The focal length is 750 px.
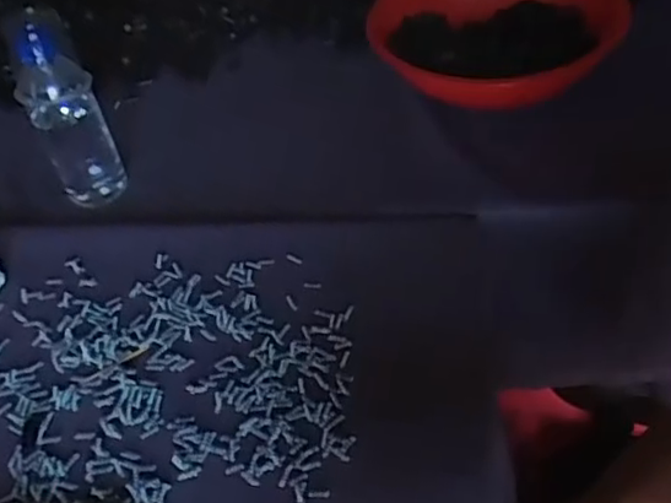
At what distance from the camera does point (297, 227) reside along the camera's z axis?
2.181ft

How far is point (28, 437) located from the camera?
1.776 feet

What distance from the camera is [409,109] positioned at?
839 mm

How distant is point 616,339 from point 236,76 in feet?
1.676

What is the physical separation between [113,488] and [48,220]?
12.12 inches

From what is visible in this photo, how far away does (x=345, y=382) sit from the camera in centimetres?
53.5

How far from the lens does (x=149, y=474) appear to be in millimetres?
508

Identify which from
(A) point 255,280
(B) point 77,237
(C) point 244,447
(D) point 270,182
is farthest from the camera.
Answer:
(D) point 270,182

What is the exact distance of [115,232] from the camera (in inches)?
26.89

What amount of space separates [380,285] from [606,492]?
1.127 ft

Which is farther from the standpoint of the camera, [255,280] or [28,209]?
[28,209]

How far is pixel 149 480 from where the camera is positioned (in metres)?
0.504

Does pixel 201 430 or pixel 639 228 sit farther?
pixel 639 228

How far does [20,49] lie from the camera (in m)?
0.623

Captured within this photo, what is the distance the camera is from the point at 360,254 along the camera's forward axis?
2.180 feet

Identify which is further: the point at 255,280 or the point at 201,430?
the point at 255,280

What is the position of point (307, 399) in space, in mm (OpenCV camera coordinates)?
(-20, 104, 532)

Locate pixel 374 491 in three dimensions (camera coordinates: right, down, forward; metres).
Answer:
(0.025, 0.154, 0.484)

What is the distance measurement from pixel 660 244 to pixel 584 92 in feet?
0.597

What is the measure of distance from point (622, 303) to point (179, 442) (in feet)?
1.438

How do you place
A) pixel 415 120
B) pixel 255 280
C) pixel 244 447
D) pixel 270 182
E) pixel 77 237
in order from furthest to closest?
pixel 270 182 > pixel 415 120 > pixel 77 237 > pixel 255 280 > pixel 244 447

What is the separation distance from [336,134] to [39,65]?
14.47 inches

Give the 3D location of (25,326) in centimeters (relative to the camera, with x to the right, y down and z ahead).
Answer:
(-24.9, 6.1, 61.5)
